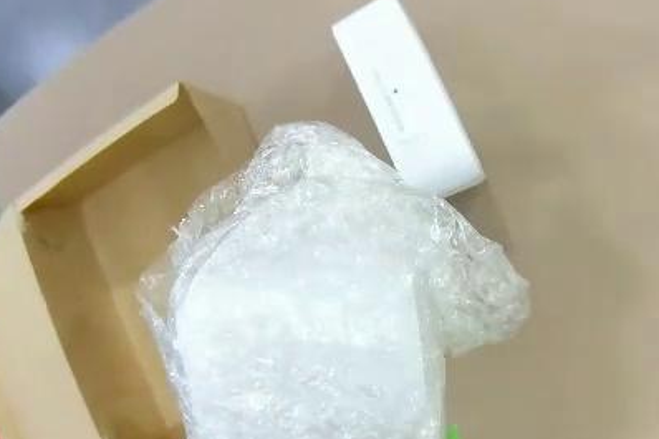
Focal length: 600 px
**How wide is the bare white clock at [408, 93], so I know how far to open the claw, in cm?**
roughly 4.9 cm

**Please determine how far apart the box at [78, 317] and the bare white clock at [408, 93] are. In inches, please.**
About 12.4 in apart.

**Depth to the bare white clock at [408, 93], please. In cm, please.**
I'd estimate 35.8 cm.

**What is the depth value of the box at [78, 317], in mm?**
Somewhere near 473 mm.

